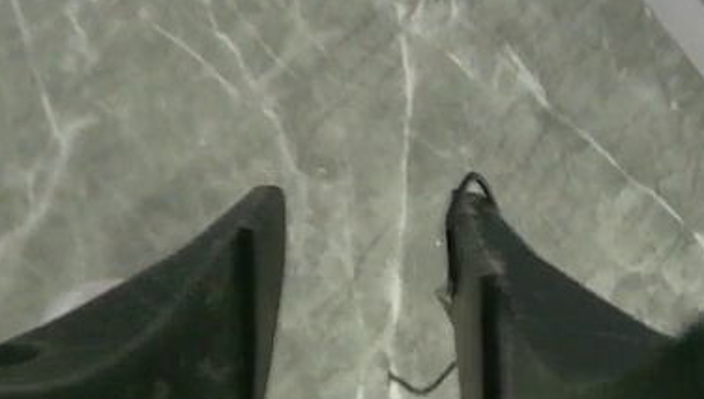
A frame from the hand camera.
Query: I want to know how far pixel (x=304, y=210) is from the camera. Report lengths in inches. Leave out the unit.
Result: 14.4
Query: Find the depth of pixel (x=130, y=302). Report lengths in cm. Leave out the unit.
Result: 9.6
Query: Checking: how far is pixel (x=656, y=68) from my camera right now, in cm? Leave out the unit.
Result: 32.9
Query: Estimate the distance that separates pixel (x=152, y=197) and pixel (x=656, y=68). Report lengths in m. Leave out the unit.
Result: 0.232
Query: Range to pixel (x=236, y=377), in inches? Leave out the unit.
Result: 4.4
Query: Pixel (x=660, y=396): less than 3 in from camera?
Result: Yes
